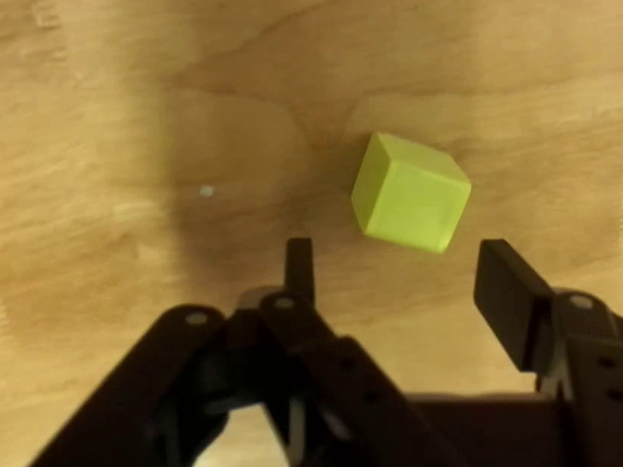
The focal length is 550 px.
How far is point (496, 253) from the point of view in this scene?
15.5 centimetres

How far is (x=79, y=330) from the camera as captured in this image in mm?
222

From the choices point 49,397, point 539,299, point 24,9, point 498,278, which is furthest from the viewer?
point 49,397

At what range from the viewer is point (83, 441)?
83 mm

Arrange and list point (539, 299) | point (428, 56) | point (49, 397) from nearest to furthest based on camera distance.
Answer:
point (539, 299), point (428, 56), point (49, 397)

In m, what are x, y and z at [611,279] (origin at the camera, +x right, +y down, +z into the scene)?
(0.142, 0.022, 0.263)

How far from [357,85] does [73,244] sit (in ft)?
0.41

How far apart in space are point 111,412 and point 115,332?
14.6 cm

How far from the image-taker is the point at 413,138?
0.22 metres

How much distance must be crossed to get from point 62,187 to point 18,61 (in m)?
0.04

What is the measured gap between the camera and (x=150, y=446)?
8.4 centimetres

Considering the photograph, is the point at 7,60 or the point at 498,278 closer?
the point at 498,278

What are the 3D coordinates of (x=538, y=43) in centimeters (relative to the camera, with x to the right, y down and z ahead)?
(8.8, -7.4, 21.5)

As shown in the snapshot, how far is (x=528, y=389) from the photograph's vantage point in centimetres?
27.8

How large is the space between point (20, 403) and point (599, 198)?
0.864 feet

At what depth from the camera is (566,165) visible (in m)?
0.24

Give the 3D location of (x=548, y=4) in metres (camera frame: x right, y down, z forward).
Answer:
(0.090, -0.087, 0.210)

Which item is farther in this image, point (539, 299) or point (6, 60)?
point (6, 60)

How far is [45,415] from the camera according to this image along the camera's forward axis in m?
0.23

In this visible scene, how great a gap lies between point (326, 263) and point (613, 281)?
0.463 ft

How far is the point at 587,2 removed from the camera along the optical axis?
213mm

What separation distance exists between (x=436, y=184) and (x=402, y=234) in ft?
0.07

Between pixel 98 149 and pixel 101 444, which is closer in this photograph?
pixel 101 444
